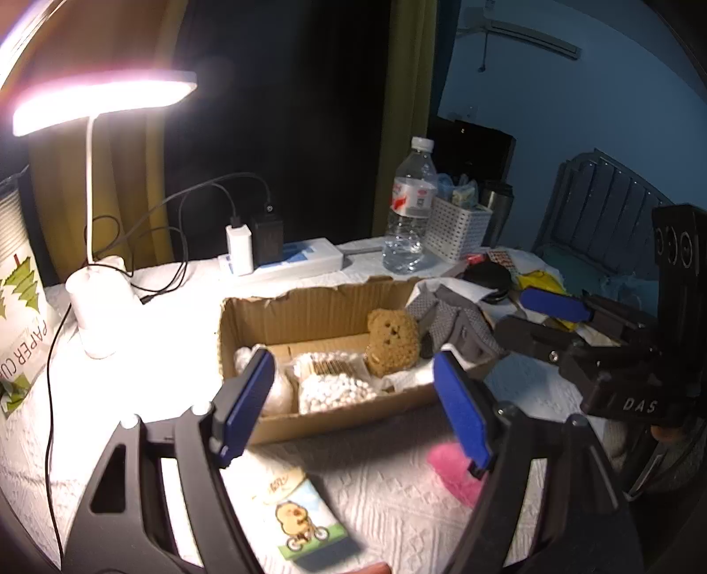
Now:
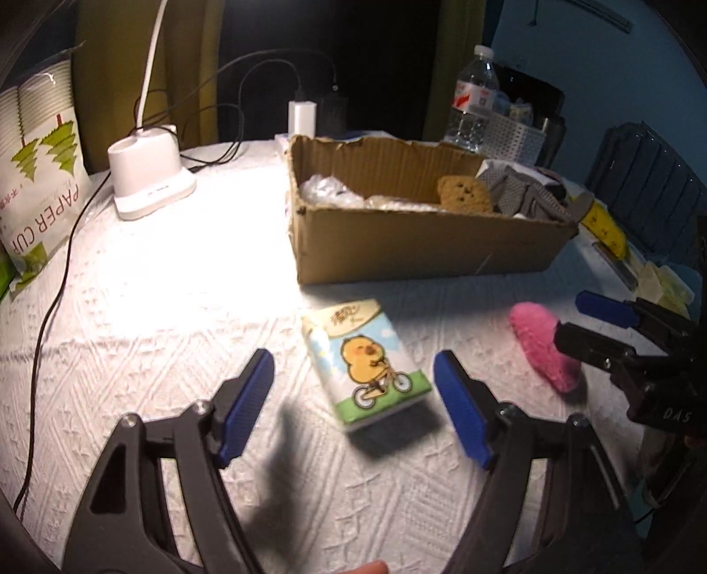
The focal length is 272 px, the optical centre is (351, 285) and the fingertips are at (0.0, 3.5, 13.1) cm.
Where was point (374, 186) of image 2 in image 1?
[306, 330]
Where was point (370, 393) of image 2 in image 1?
[298, 541]
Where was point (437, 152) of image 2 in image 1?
[365, 290]
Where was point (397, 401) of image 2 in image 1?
[318, 546]
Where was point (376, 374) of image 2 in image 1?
[301, 529]
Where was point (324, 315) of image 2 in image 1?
[261, 486]
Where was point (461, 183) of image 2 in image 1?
[389, 323]
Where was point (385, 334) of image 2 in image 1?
[308, 498]
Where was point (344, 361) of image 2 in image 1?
[278, 521]
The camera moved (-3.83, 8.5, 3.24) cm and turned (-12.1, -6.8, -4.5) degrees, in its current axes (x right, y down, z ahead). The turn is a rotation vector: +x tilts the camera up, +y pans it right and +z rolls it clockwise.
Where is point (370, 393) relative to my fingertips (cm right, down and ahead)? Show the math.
Match in image 1: (298, 541)
Lens distortion: too large to triangulate
Estimated depth ~ 11.3 cm
Right of the camera ~ 0.9 cm
Down from the camera ~ 4.8 cm
From the fingertips = (right, down, depth) - fingertips = (0.9, 4.8, 11.3) - (0.0, 3.5, 13.1) = (0.9, 1.3, -1.8) cm
Would closing now pinch that exact spot? yes
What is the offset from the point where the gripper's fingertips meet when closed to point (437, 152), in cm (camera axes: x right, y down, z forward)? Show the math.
Match in image 1: (365, 290)
Lens distortion: too large to triangulate
Estimated depth ~ 24.9 cm
Right of the camera ~ 9.0 cm
Down from the camera ~ -13.8 cm
From the fingertips = (right, down, depth) - fingertips = (9.0, -13.8, 24.9) - (0.0, 3.5, 13.1) = (9.0, -17.3, 11.8) cm
Would closing now pinch that exact spot? no
